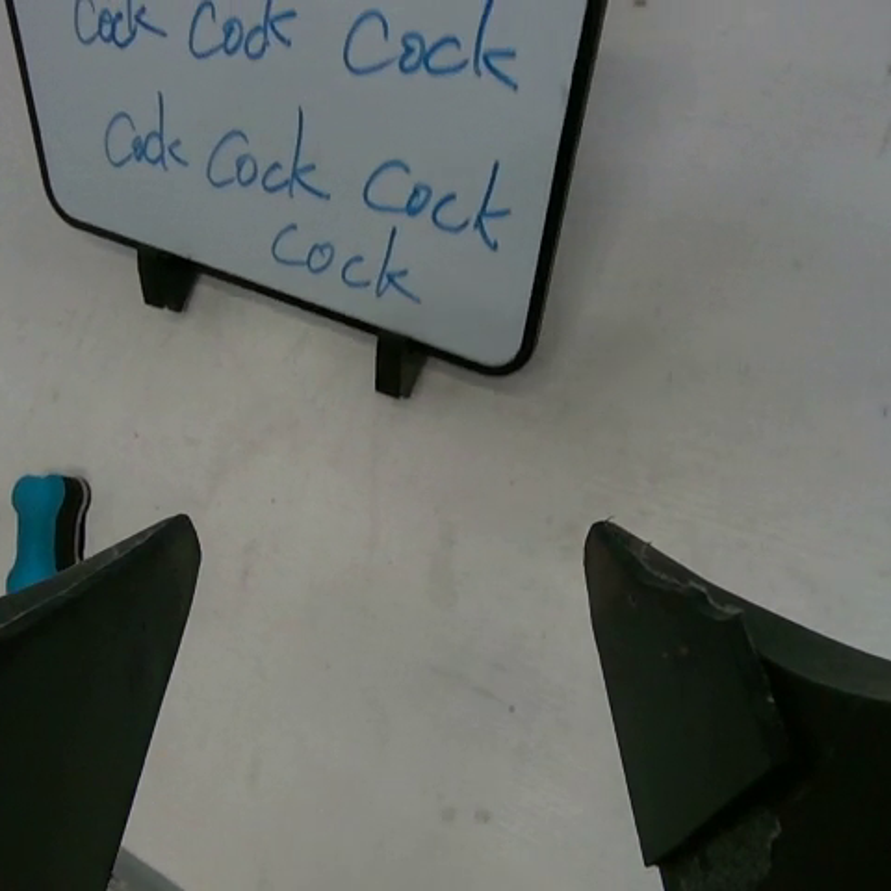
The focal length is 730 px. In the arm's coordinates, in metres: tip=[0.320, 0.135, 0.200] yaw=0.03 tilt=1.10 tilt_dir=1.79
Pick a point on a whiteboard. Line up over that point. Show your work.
Whiteboard: at (355, 158)
Spot straight below the gripper: (550, 566)
Gap right in the picture ≈ -0.061 m
Gap up in the picture ≈ 0.163 m
Picture right, in the arm's axes = (cos(yaw), sin(yaw)) = (cos(0.03), sin(0.03)) = (1.000, 0.030)
Picture up, in the arm's axes = (-sin(yaw), cos(yaw)) = (-0.030, 1.000)
Move = gap right × picture right + gap up × picture up = -0.061 × (1.000, 0.030) + 0.163 × (-0.030, 1.000) = (-0.066, 0.161) m
Goal = tip + move = (0.320, 0.135) + (-0.066, 0.161) = (0.254, 0.296) m
Length of the move = √((-0.066)² + 0.161²) = 0.174 m
Lined up before the move (within 0.02 m)? 0.174 ≥ 0.02, so no
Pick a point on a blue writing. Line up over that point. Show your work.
Blue writing: at (236, 38)
Spot straight below the gripper: (550, 566)
Gap right in the picture ≈ -0.106 m
Gap up in the picture ≈ 0.212 m
Picture right, in the arm's axes = (cos(yaw), sin(yaw)) = (cos(0.03), sin(0.03)) = (1.000, 0.030)
Picture up, in the arm's axes = (-sin(yaw), cos(yaw)) = (-0.030, 1.000)
Move = gap right × picture right + gap up × picture up = -0.106 × (1.000, 0.030) + 0.212 × (-0.030, 1.000) = (-0.112, 0.209) m
Goal = tip + move = (0.320, 0.135) + (-0.112, 0.209) = (0.208, 0.344) m
Length of the move = √((-0.112)² + 0.209²) = 0.237 m
Lined up before the move (within 0.02 m)? 0.237 ≥ 0.02, so no
